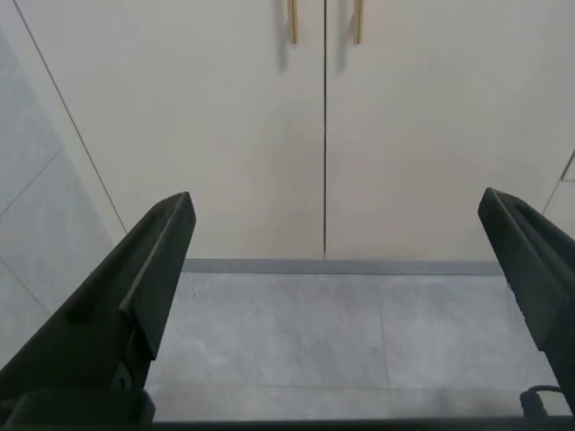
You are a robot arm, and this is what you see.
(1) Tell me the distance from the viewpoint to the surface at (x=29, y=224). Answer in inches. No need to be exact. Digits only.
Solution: 24
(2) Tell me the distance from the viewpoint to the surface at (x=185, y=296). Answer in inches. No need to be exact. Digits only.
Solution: 35
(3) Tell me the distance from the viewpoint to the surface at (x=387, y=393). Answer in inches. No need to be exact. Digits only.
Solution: 28
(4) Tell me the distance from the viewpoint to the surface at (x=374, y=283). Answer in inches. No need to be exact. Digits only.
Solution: 35
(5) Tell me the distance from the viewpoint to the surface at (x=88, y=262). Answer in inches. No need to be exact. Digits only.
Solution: 29
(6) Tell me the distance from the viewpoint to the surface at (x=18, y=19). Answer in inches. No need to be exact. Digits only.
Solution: 21
